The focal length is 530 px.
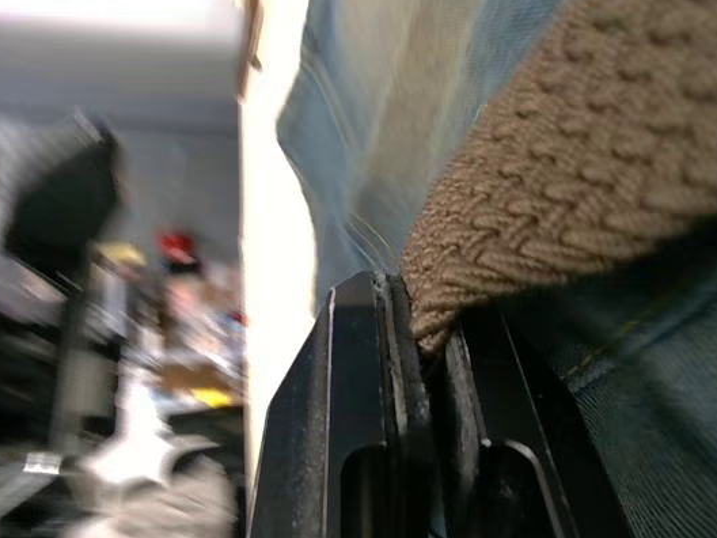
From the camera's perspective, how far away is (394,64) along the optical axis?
0.182 metres

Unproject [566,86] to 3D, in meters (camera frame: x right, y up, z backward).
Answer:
(0.025, 0.022, -0.062)

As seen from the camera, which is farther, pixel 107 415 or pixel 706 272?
pixel 107 415

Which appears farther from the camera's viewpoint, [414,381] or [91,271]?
[91,271]

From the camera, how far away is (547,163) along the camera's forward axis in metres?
0.062

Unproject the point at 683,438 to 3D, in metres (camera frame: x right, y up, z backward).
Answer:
(0.043, -0.022, -0.068)

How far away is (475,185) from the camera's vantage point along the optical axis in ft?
0.232

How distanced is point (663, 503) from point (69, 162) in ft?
0.515

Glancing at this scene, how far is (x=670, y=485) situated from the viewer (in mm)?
70

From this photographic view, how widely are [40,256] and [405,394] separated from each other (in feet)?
0.475

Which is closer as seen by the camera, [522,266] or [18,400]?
[522,266]

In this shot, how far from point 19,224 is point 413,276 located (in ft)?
0.428

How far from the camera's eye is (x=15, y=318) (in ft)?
0.510

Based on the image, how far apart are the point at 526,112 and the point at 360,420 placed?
0.042m

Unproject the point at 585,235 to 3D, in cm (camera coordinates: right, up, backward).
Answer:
(2.6, 0.4, -6.1)

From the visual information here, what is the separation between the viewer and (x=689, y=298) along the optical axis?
6.3cm

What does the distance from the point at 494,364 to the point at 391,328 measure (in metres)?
0.013

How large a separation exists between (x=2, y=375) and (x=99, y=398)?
2.6cm

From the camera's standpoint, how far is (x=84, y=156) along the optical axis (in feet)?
0.486

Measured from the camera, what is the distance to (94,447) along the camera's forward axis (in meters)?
0.147

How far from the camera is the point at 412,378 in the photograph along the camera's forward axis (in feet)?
0.204
